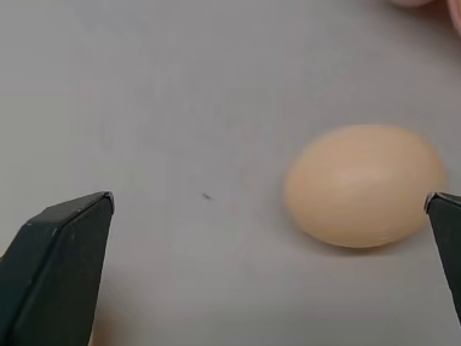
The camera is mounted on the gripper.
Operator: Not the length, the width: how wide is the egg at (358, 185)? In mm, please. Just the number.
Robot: 50
